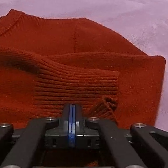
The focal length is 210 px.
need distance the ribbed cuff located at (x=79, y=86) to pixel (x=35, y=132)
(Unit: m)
0.086 m
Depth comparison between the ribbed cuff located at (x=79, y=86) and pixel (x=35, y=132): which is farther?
the ribbed cuff located at (x=79, y=86)
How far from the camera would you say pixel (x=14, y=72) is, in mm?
179 mm
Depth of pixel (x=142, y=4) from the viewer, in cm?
34.1 cm
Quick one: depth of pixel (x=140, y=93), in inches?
6.5 in
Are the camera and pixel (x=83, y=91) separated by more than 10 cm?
yes
